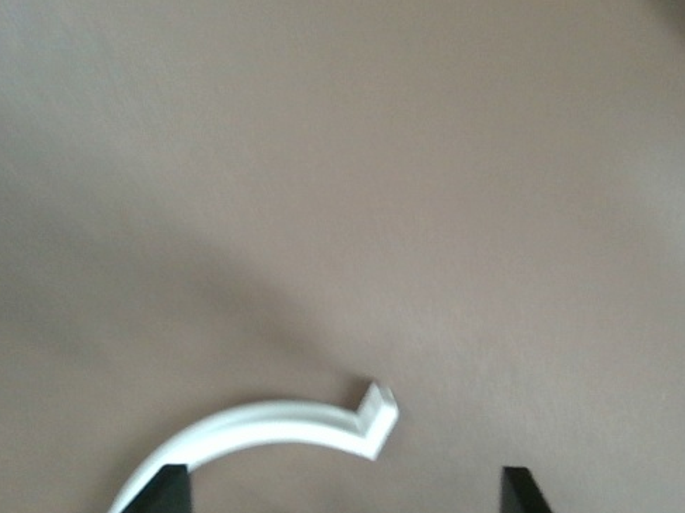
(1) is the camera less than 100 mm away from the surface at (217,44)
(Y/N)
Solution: N
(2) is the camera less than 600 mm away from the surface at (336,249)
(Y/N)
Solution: Y
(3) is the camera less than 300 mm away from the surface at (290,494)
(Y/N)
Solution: Y
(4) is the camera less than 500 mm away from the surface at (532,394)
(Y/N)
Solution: Y
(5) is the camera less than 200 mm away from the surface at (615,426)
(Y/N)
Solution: N
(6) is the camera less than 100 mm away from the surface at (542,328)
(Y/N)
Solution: N
